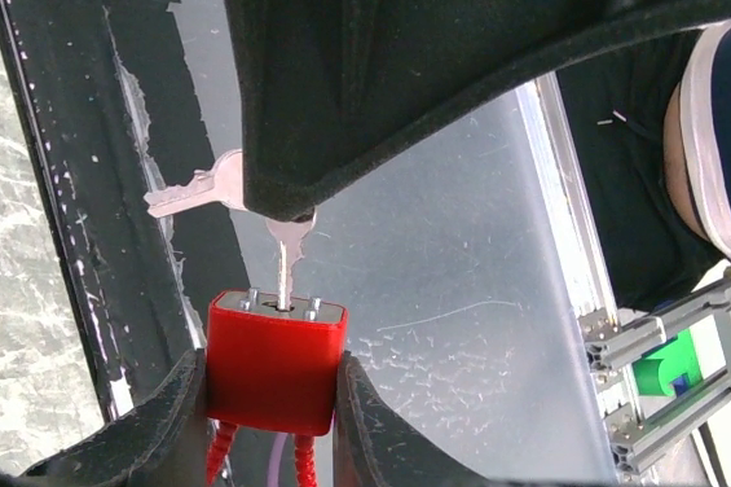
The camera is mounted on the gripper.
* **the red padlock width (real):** 0.03 metres
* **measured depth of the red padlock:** 0.13 metres
